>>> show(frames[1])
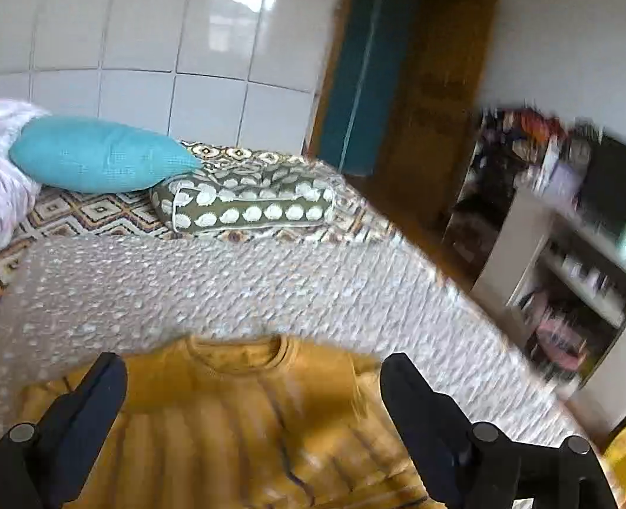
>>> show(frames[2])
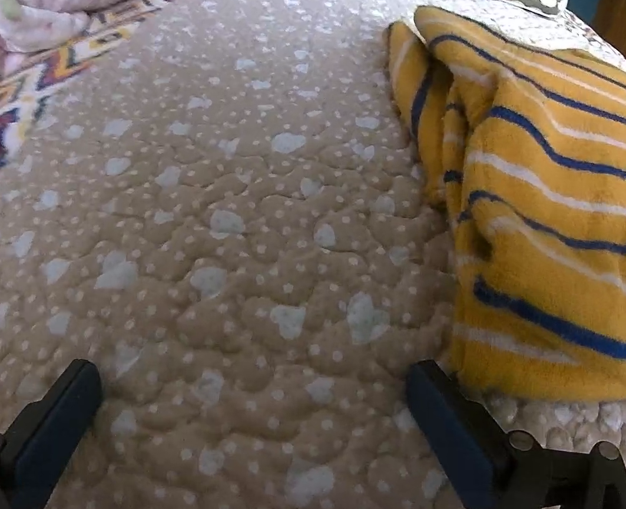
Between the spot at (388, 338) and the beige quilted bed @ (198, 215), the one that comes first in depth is the spot at (388, 338).
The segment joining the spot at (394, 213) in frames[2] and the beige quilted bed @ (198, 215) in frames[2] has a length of 0.08 m.
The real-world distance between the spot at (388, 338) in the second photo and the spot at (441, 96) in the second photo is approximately 0.13 m.
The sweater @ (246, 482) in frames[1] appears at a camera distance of 0.31 m.
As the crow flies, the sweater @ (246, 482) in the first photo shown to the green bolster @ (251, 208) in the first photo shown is 0.58 m.
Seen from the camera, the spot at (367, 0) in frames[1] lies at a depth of 2.70 m.
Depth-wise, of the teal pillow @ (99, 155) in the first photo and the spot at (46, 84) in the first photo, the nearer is the teal pillow @ (99, 155) in the first photo.
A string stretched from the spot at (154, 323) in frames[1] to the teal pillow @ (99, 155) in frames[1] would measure 0.38 m.
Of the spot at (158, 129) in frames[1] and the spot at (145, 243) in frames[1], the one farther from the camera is the spot at (158, 129) in frames[1].
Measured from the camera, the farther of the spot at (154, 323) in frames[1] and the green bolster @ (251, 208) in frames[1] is the green bolster @ (251, 208) in frames[1].
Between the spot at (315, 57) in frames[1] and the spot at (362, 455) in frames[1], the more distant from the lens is the spot at (315, 57) in frames[1].
